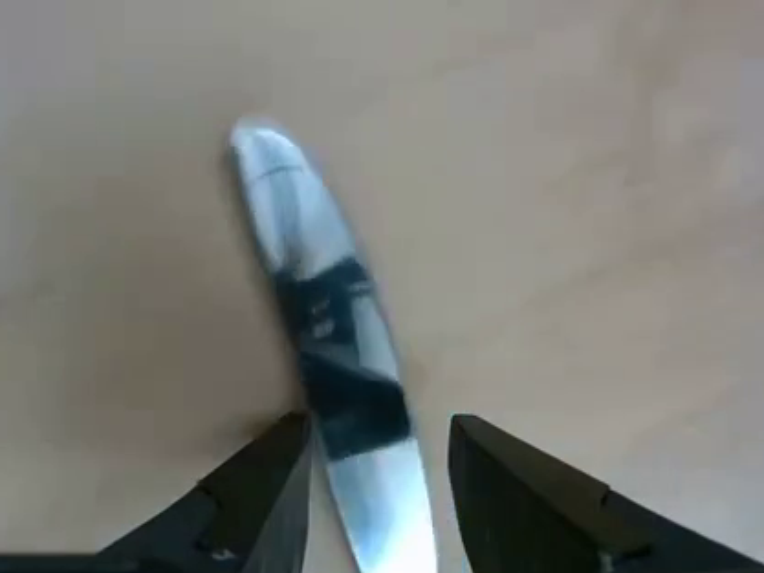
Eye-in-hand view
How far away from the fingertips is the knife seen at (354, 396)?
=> 0.8 cm
